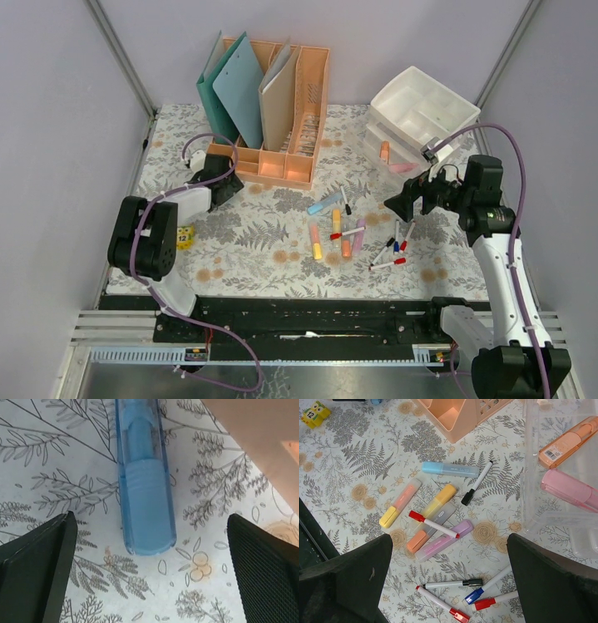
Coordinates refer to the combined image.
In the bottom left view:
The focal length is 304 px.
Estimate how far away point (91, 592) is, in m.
0.162
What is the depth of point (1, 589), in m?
0.076
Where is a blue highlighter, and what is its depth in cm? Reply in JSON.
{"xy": [143, 483], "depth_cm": 14.5}
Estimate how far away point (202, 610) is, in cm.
18.0
